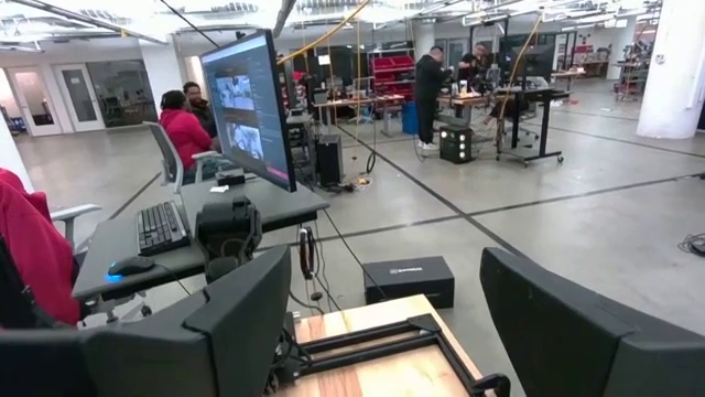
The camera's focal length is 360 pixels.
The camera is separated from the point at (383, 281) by 2.17 metres.
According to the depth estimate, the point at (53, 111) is 5.16 metres from the camera.
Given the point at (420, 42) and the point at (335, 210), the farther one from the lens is the point at (420, 42).
